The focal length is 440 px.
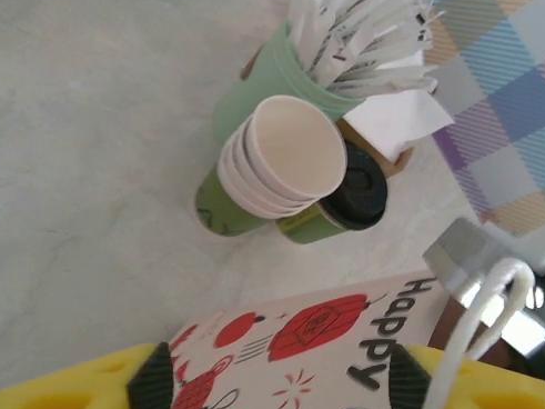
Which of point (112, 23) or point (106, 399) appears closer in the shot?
point (106, 399)

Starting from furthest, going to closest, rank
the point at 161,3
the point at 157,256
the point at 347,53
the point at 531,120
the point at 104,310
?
the point at 531,120
the point at 161,3
the point at 157,256
the point at 104,310
the point at 347,53

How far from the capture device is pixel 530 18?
63.6cm

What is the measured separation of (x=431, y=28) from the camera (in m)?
0.746

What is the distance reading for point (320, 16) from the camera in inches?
12.93

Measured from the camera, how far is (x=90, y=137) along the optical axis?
419 millimetres

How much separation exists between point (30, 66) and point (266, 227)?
28.3 centimetres

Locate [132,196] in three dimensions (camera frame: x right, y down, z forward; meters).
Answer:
(-0.134, -0.008, 0.420)

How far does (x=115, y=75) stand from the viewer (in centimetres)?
45.8

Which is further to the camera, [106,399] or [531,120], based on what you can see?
[531,120]

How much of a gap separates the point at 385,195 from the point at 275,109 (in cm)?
14.9

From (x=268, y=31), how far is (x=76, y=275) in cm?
41.4

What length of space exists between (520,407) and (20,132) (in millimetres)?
424

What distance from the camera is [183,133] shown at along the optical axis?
0.475 meters

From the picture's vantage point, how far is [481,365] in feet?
0.258

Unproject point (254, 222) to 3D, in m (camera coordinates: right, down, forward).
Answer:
(-0.016, 0.016, 0.391)

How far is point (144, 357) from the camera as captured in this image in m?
0.082
